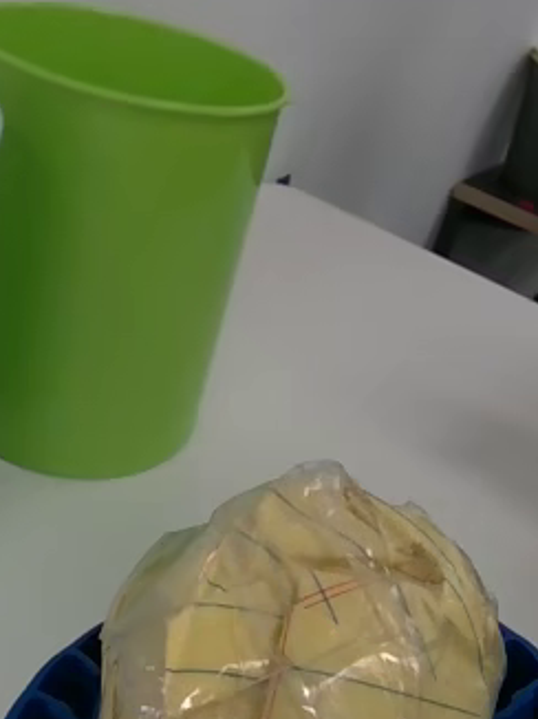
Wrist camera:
How far is the surface at [506, 7] from the surface at [76, 91]? 112.5 centimeters
depth from camera for the surface at [78, 468] 49.2 centimeters
please estimate depth for the surface at [84, 417] 47.3 centimeters
which one is more distant the surface at [360, 58] or the surface at [76, 91] the surface at [360, 58]
Distance from camera: which is greater, the surface at [243, 455] or the surface at [506, 7]? the surface at [506, 7]
what is distance of the surface at [78, 296] to the camera 43.1 centimeters
